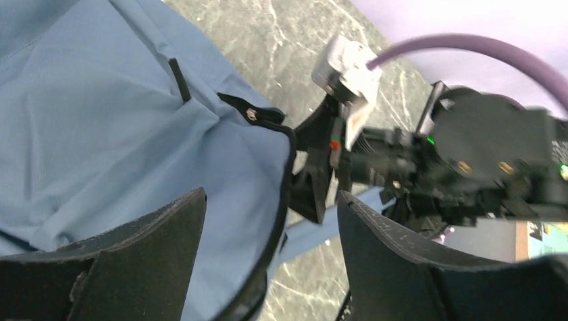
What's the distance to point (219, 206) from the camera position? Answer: 33.1 cm
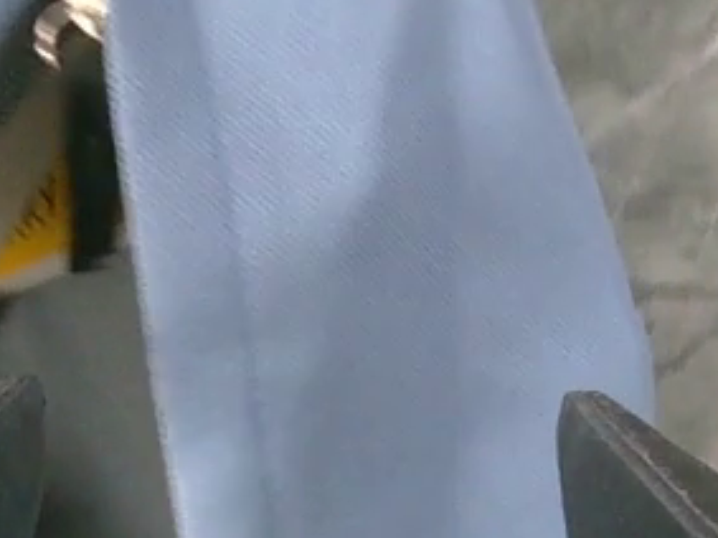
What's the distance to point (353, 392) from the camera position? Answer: 17.6 cm
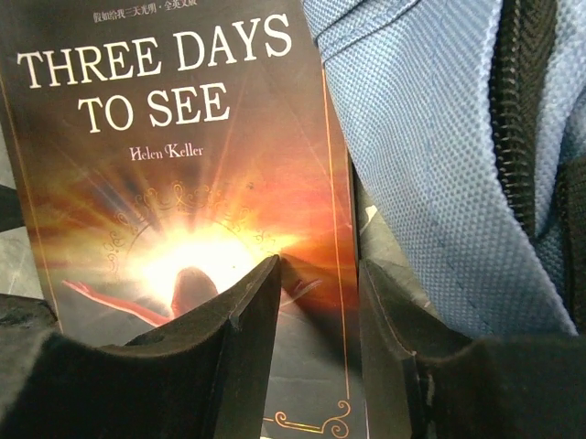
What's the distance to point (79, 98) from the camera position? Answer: 15.6 cm
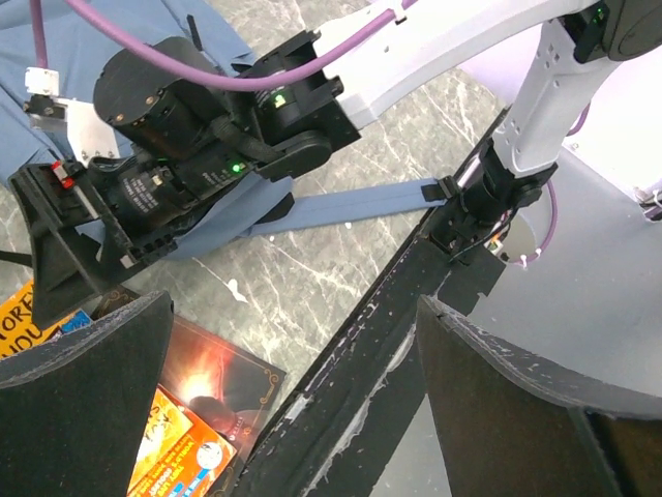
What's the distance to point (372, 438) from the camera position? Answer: 48.3 cm
